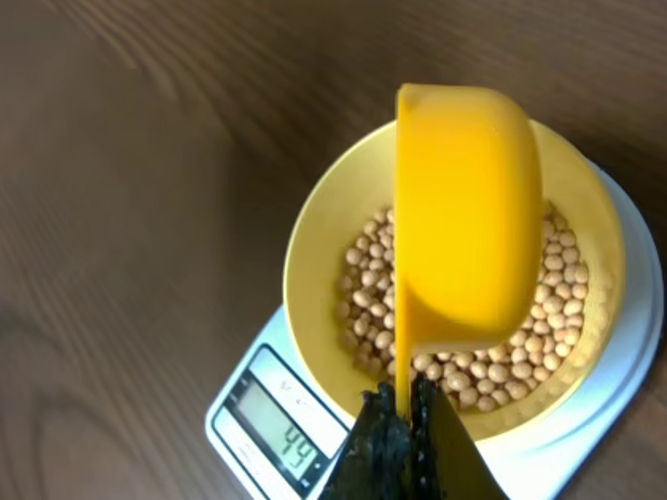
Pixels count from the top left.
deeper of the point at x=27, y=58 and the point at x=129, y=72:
point at x=27, y=58
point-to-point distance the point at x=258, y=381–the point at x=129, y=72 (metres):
0.296
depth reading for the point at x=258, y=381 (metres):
0.269
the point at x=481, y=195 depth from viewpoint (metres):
0.096
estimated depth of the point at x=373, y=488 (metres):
0.064
